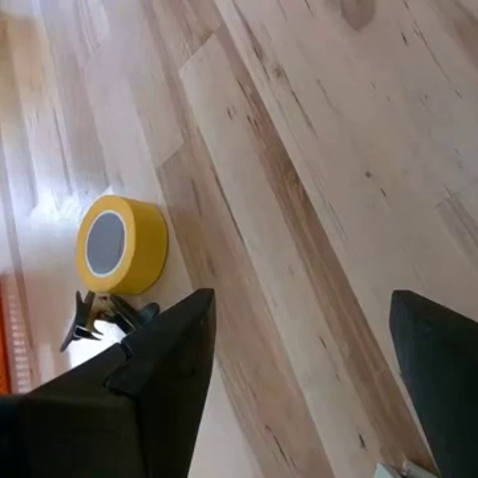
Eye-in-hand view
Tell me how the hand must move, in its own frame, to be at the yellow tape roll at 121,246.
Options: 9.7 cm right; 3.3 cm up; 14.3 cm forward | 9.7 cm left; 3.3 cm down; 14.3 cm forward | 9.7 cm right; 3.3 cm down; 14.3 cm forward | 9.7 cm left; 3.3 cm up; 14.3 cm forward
9.7 cm left; 3.3 cm down; 14.3 cm forward
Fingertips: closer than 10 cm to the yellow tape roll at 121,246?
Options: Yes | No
No
